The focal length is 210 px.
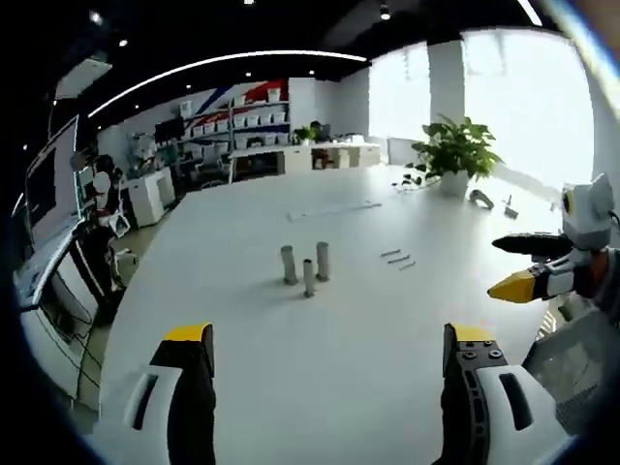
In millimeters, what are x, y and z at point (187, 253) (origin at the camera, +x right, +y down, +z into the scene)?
(-297, 36, 379)

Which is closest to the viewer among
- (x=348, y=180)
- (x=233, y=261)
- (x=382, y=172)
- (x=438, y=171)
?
(x=233, y=261)

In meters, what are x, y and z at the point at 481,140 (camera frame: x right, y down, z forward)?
(0.665, -0.400, 0.595)

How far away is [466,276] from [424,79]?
12.256 feet

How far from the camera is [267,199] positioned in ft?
2.26

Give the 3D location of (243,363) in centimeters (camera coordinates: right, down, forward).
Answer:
(-9.4, 15.1, 19.8)

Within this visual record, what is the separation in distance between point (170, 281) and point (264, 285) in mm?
187

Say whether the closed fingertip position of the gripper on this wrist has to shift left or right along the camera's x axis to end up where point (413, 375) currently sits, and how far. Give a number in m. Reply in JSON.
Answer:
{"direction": "right", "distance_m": 0.107}

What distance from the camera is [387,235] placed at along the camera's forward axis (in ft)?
1.64

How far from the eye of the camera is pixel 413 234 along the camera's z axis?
0.52 metres

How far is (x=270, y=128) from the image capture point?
174.09 inches

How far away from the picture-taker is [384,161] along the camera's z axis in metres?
3.32

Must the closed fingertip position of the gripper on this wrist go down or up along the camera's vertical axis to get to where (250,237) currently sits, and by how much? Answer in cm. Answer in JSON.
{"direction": "up", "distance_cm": 5.6}

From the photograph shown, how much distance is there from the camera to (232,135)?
13.565 feet

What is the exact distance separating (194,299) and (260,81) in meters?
5.75

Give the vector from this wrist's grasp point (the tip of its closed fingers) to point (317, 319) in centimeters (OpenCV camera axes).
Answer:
(-1.1, 5.7, 15.7)

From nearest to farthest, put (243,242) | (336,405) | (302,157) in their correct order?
(336,405), (243,242), (302,157)

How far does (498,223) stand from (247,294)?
1.02 m

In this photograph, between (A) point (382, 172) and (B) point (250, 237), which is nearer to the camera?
(B) point (250, 237)

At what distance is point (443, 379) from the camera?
178 mm

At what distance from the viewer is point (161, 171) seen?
2464 mm

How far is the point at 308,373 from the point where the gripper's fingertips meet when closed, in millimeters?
130

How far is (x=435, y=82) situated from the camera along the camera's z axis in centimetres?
207.6

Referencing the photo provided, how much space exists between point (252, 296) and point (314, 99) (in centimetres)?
568.6

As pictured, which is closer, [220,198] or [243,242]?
[243,242]

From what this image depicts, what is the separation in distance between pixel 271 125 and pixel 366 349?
17.102 ft
